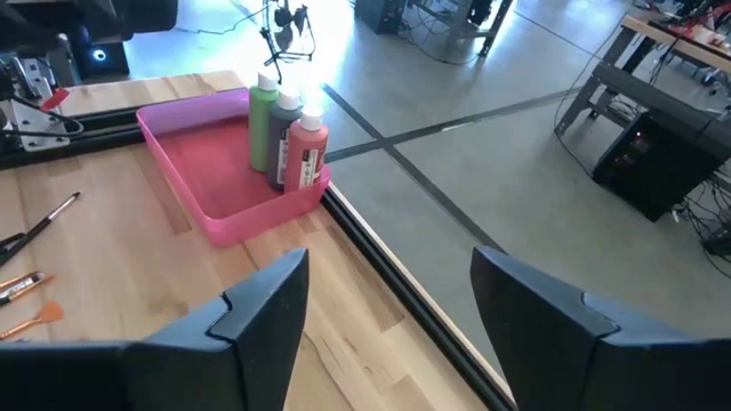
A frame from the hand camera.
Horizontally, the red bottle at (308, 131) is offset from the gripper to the left.
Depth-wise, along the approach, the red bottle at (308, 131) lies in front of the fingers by 371 mm.
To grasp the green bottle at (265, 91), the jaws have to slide left.
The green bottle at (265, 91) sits 490 mm from the camera.
